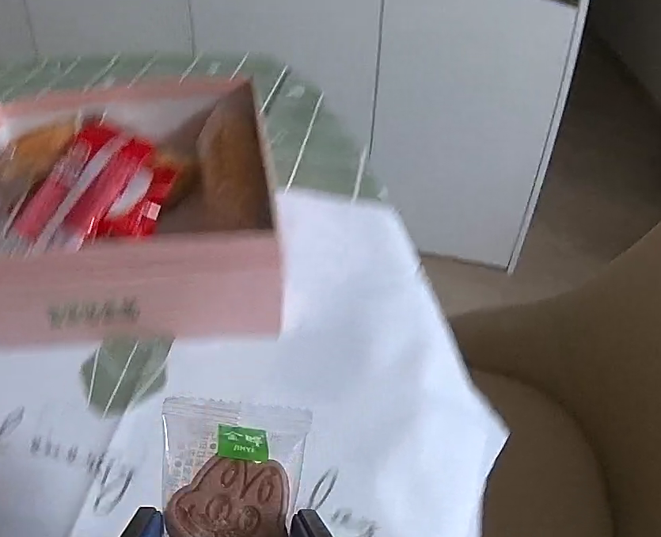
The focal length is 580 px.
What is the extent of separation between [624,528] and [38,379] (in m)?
0.618

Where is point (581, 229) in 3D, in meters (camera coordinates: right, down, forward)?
(0.812, -0.153, 1.790)

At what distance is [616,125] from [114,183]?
2.672 metres

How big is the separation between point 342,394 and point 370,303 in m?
0.067

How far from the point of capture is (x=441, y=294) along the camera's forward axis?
1.506 meters

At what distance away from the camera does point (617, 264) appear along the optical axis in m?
0.638

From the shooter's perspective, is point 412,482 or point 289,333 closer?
point 412,482

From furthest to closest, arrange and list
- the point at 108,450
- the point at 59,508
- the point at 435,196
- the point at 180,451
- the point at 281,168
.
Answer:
the point at 435,196 > the point at 281,168 > the point at 108,450 > the point at 59,508 > the point at 180,451

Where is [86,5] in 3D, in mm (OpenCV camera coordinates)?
(-533, -648, 1214)

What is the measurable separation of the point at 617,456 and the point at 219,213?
547 mm

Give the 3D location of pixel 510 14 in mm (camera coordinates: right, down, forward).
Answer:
(400, -552, 1148)

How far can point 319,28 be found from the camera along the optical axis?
1233 millimetres

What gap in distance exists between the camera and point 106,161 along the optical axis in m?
0.328

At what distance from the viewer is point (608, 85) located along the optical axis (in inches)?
112.33

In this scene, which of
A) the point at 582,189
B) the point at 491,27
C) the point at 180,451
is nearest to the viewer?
the point at 180,451

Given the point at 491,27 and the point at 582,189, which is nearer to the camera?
the point at 491,27

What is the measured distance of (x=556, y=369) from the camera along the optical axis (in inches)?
28.03

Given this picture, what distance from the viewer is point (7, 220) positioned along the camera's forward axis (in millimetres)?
362

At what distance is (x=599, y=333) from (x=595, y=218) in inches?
53.88

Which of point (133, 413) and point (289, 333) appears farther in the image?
point (289, 333)

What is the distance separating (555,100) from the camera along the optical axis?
1257 millimetres

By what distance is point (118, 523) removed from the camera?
0.225 m

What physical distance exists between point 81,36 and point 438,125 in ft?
2.852
